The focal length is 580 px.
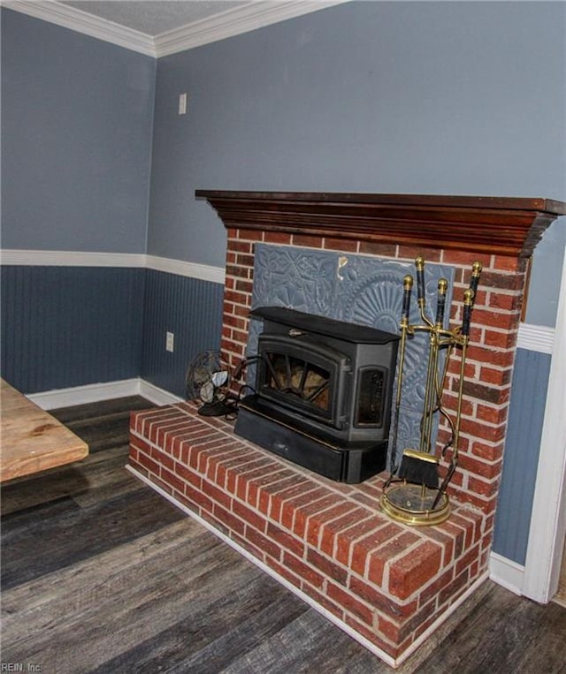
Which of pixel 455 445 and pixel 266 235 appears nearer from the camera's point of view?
pixel 455 445

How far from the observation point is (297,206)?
2.48 meters

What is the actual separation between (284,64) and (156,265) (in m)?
1.54

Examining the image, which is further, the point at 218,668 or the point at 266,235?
the point at 266,235

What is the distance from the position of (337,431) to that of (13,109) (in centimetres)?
248

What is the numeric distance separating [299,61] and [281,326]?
1283 mm

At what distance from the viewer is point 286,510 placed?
205cm

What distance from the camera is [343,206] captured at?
2281 millimetres

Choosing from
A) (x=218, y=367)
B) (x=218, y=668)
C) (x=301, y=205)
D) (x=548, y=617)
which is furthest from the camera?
(x=218, y=367)

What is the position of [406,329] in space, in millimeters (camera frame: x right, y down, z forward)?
(456, -29, 2135)

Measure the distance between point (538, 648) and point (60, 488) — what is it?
6.61 ft

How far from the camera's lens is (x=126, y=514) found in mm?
2461

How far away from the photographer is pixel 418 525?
195 centimetres

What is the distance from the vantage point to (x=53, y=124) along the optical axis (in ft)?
10.9

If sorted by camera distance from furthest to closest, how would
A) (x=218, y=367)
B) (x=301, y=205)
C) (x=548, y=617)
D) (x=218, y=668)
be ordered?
(x=218, y=367)
(x=301, y=205)
(x=548, y=617)
(x=218, y=668)

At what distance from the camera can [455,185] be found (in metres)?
2.20

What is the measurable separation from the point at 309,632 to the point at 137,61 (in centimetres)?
335

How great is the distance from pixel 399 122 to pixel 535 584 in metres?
1.84

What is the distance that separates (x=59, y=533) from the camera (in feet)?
7.51

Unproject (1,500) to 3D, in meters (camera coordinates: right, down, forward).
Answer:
(-1.22, 0.71, 2.50)

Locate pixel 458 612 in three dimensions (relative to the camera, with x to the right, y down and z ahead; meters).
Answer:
(0.60, 0.95, 1.98)

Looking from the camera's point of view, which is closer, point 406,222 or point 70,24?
point 406,222

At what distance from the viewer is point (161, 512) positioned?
8.19 feet
